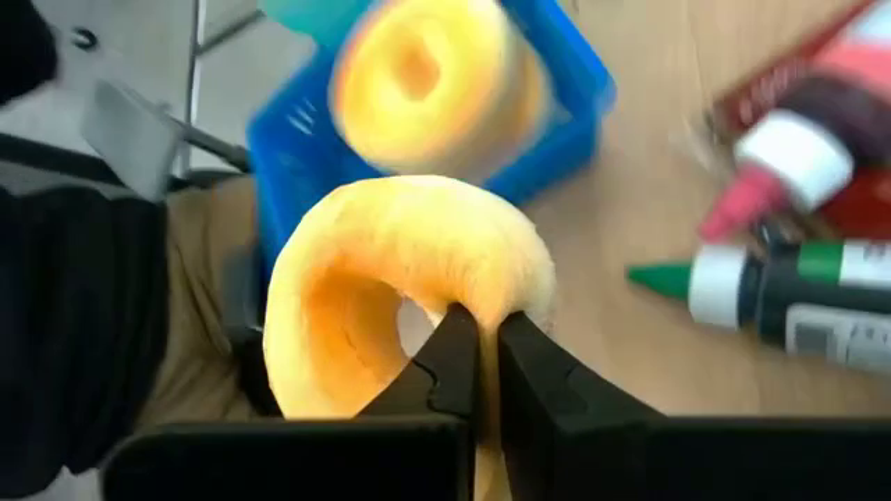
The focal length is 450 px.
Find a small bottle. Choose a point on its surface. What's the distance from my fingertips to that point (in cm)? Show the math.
Where the fingertips would meet: at (486, 326), depth ≈ 10.9 cm
Small bottle: at (824, 132), depth ≈ 12.4 cm
Ahead = object depth − fingertip depth = 12.4 − 10.9 = 1.5 cm
Right of the fingertips ≈ 9.5 cm
Down from the fingertips ≈ -5.1 cm
Distance = √(ahead² + right² + down²) = √(1.5² + 9.5² + (-5.1)²) = 10.9 cm
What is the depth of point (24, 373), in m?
0.446
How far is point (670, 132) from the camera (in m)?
0.181
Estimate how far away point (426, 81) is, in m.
0.168
